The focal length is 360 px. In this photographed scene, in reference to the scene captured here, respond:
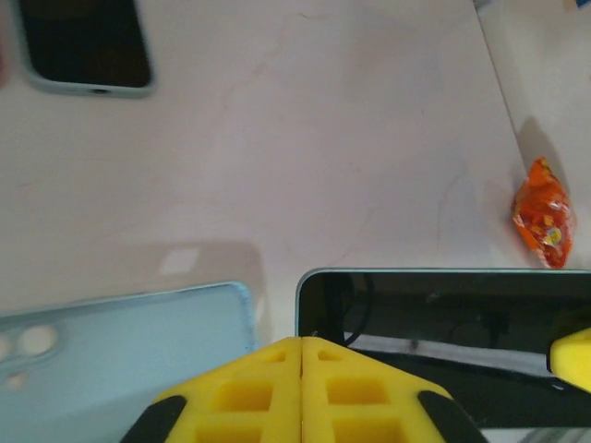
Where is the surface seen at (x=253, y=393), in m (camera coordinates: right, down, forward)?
(-0.009, 0.035, 0.072)

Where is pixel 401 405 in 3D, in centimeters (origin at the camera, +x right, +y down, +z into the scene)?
(1.8, 3.1, 6.0)

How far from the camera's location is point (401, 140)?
410 mm

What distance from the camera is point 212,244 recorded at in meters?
0.24

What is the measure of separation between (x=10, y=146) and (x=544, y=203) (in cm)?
58.3

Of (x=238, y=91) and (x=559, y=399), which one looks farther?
(x=238, y=91)

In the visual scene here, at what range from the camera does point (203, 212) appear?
0.25 m

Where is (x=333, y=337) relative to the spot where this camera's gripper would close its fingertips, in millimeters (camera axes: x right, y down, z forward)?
(15, 16, 66)

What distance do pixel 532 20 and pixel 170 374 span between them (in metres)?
0.79

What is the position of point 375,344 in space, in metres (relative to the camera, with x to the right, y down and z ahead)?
(0.035, 0.055, 0.162)

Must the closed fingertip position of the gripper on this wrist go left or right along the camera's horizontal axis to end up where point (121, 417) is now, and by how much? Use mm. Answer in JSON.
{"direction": "left", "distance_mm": 93}

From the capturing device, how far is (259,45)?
319mm

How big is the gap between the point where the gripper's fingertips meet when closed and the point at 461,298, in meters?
0.10

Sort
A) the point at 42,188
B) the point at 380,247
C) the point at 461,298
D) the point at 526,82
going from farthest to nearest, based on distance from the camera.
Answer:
the point at 526,82
the point at 380,247
the point at 42,188
the point at 461,298

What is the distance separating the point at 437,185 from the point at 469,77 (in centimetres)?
25.6

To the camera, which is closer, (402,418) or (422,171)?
(402,418)

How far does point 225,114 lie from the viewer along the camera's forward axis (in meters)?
0.28

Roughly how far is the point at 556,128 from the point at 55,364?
0.75 m

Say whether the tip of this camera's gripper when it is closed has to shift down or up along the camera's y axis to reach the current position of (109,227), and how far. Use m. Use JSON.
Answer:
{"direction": "up", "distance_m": 0.031}

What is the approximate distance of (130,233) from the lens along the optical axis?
216mm

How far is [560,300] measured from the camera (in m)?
0.16

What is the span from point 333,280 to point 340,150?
0.21 meters

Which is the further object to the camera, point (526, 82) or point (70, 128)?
point (526, 82)

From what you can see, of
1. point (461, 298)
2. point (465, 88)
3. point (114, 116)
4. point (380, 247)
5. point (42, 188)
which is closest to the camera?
point (461, 298)

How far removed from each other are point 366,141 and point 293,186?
0.382 ft

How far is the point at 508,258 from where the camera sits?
486 millimetres

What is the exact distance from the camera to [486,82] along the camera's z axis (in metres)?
0.60
